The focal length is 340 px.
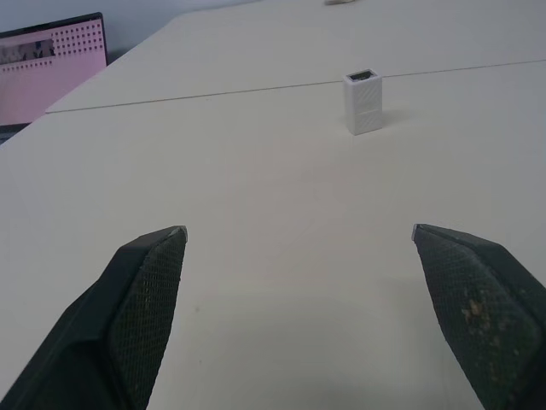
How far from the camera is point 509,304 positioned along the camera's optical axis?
61 mm

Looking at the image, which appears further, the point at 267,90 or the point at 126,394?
the point at 267,90

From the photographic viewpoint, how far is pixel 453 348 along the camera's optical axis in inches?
3.17

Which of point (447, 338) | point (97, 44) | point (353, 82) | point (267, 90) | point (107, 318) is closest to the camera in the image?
point (107, 318)

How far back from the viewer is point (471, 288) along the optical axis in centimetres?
7.3

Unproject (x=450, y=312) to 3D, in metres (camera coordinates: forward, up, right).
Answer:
(0.082, -0.026, 0.044)

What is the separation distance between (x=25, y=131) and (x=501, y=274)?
46.8 centimetres

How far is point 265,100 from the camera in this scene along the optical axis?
308mm

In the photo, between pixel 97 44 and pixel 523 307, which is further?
pixel 97 44

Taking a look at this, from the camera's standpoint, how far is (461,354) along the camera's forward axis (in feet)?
0.252

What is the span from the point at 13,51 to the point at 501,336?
3.928ft

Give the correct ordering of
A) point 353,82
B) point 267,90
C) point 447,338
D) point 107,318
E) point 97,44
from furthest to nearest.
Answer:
point 97,44 → point 267,90 → point 353,82 → point 447,338 → point 107,318

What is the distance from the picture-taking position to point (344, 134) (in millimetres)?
239

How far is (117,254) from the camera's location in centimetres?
7.4

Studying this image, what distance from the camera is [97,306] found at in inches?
2.37

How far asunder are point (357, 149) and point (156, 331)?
7.14 inches

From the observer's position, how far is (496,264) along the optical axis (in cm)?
6.8

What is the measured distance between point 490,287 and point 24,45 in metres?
1.159

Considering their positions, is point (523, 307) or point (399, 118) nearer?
point (523, 307)

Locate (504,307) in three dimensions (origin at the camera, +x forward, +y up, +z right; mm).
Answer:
(62, -19, 43)

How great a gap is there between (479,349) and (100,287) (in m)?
0.078

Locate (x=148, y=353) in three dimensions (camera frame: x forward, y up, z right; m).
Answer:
(0.071, -0.031, -0.027)
